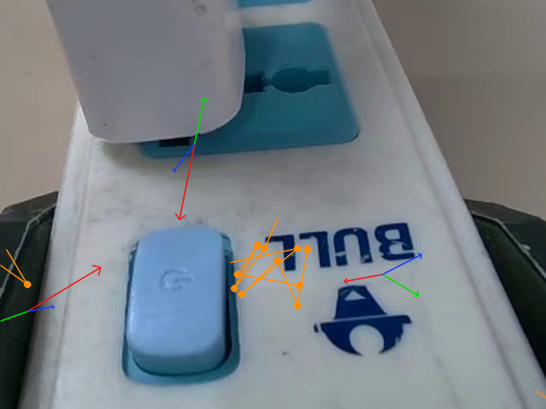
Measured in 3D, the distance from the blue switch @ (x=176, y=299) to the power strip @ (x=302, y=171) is 2.5 cm.
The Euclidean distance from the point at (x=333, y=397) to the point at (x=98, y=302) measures 2.8 cm.
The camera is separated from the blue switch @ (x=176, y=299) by 6.7 cm.
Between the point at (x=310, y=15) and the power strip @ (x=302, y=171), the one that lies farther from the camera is the point at (x=310, y=15).
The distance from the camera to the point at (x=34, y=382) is 6.1 cm.
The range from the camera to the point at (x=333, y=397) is 6.4 cm.
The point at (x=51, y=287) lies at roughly 6.9 cm from the camera.
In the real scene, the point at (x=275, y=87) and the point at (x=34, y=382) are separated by 5.5 cm, point to point.
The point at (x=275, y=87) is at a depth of 9.3 cm.
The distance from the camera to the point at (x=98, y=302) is 6.8 cm.
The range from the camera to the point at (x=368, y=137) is 8.4 cm.
